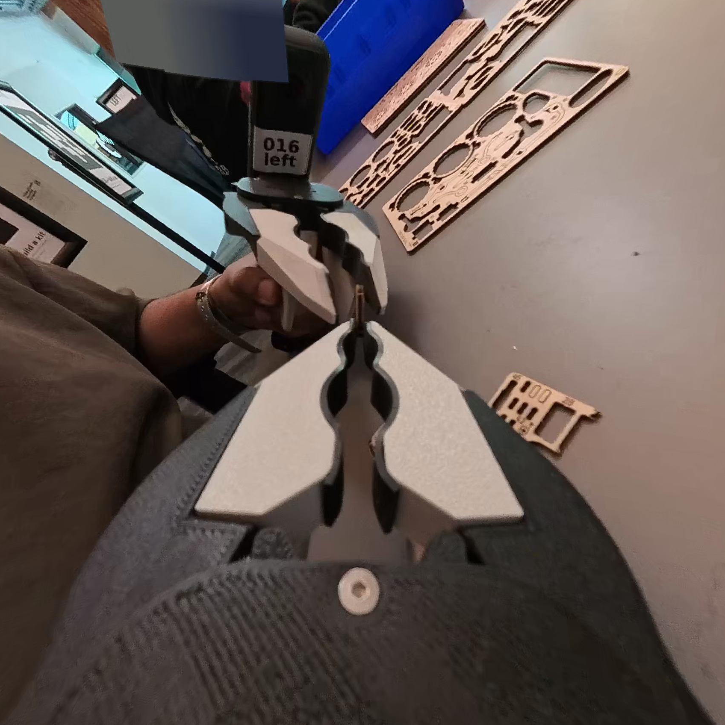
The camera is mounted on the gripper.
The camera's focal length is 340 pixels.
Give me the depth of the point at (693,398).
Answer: 0.11 meters
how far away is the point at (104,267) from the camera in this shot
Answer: 3.41 meters
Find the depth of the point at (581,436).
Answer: 0.13 meters
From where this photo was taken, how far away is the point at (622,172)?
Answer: 0.17 meters
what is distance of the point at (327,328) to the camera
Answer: 0.28 meters
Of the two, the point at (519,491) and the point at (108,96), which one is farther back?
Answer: The point at (108,96)
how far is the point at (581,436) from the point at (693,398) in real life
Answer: 0.04 meters
